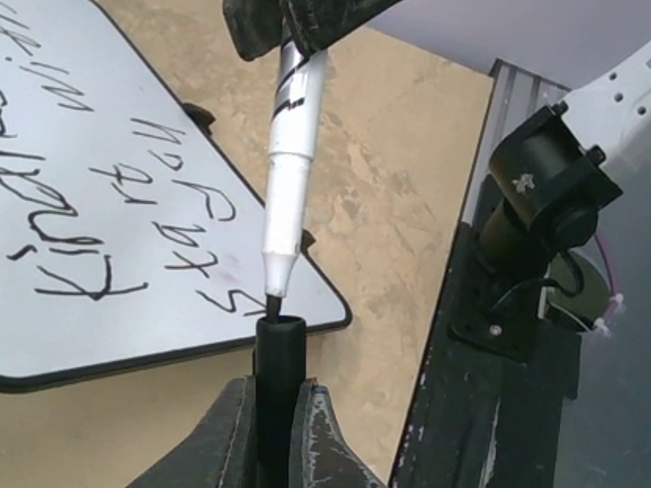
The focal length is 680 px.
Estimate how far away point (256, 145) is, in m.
0.62
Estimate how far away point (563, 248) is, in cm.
50.3
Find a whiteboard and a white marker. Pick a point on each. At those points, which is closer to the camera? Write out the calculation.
Whiteboard: pixel (66, 212), depth ≈ 36.9 cm
White marker: pixel (292, 140), depth ≈ 13.9 cm
Depths: 13.9 < 36.9
Answer: white marker
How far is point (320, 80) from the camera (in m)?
0.14
